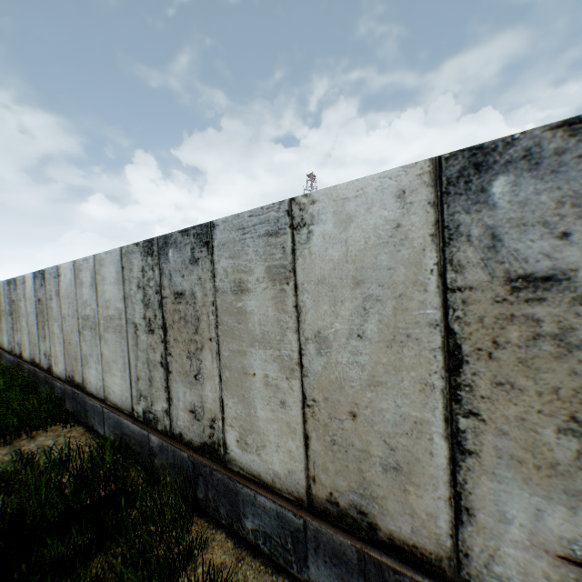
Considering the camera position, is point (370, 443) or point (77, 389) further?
point (77, 389)

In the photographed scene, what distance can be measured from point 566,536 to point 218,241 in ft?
11.6

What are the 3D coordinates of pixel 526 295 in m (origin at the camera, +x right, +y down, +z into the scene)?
(1.36, 0.02, 1.69)

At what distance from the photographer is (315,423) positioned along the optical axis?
2.66 m

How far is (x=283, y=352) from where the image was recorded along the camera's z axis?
2.85 meters

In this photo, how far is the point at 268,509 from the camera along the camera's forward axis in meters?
3.04

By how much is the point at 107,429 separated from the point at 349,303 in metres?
5.84

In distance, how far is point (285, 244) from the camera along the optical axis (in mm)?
2756

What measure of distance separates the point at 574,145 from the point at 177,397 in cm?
461

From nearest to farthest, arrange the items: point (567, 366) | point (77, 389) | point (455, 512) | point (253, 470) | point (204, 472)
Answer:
point (567, 366) < point (455, 512) < point (253, 470) < point (204, 472) < point (77, 389)

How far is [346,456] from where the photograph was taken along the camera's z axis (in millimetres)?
2482

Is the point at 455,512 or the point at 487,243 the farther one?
the point at 455,512

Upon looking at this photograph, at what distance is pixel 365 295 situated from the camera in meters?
2.29

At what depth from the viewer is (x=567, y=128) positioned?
154 cm

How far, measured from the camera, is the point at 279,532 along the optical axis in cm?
296

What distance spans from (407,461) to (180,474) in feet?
10.4

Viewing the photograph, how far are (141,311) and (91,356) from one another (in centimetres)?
258

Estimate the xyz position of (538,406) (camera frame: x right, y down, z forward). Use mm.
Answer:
(1431, 664, 1681)

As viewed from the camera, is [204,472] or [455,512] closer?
[455,512]

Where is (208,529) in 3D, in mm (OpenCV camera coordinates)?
(-1031, 2990, 3645)

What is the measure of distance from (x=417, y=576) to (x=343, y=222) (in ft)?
8.91

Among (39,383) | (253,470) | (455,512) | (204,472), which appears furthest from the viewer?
(39,383)

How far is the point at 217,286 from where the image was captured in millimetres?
3416
